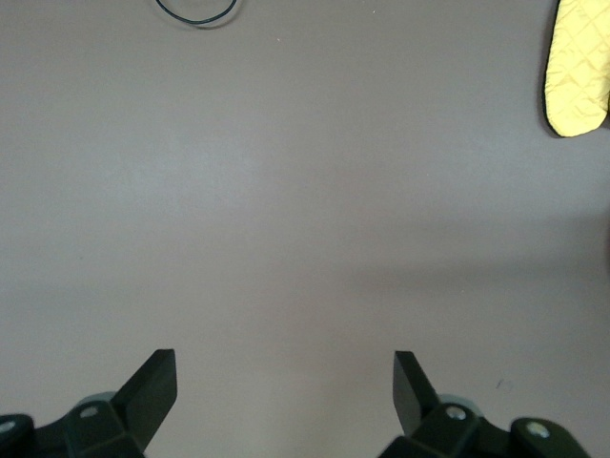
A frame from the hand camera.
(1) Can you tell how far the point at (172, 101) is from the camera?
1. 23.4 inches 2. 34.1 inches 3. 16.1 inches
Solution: 1.
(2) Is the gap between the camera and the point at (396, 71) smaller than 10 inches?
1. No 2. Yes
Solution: 1.
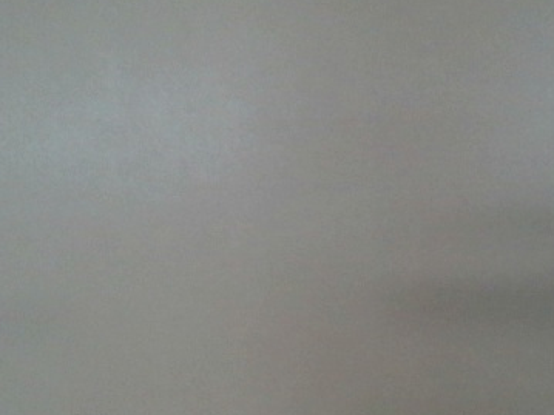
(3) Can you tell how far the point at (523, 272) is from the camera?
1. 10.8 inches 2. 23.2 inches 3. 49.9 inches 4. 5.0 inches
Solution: 2.
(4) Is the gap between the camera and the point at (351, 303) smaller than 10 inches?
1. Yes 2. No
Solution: 2.
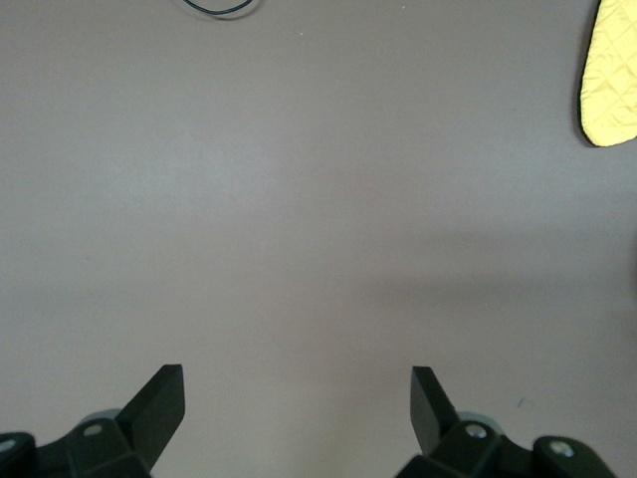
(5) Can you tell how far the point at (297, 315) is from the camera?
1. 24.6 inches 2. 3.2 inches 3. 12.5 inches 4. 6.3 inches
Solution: 1.
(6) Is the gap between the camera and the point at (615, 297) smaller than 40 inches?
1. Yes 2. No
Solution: 1.
